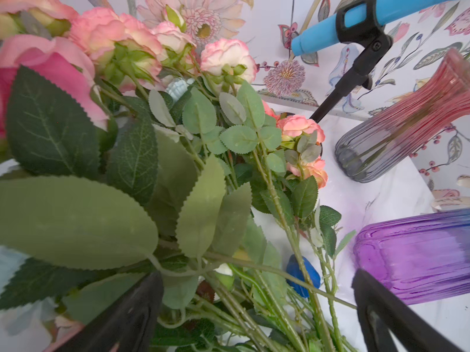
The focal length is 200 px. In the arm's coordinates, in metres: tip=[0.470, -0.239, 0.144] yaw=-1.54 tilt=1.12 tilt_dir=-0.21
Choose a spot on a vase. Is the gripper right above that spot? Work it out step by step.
Vase: at (458, 93)
Where the gripper would land: (211, 295)
Offset right in the image ≈ 0.249 m
Offset up in the image ≈ 0.205 m
Image right, in the arm's axes = (cos(yaw), sin(yaw)) = (cos(-1.54), sin(-1.54)) = (0.031, -1.000)
Image up, in the arm's axes = (-sin(yaw), cos(yaw)) = (1.000, 0.031)
Move = offset right × image right + offset up × image up = 0.249 × (0.031, -1.000) + 0.205 × (1.000, 0.031) = (0.213, -0.243) m
Goal = tip + move = (0.470, -0.239) + (0.213, -0.243) = (0.683, -0.482) m
Distance to move = √(0.213² + (-0.243)²) = 0.323 m
Lined up (within 0.02 m)? 0.323 ≥ 0.02, so no
